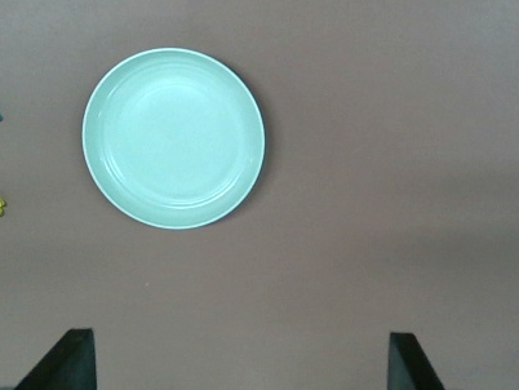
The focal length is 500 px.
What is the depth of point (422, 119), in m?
0.56
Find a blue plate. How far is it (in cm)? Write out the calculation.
Location: (174, 131)
Endpoints: (83, 138), (264, 138)
Apparent span = 264 - 83 = 181 px
Actual span: about 19.8 cm
Distance = focal length * actual span / apparent span = 500 * 19.8 / 181 = 54.7 cm
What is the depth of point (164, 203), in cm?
57.3
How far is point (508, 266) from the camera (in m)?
0.59
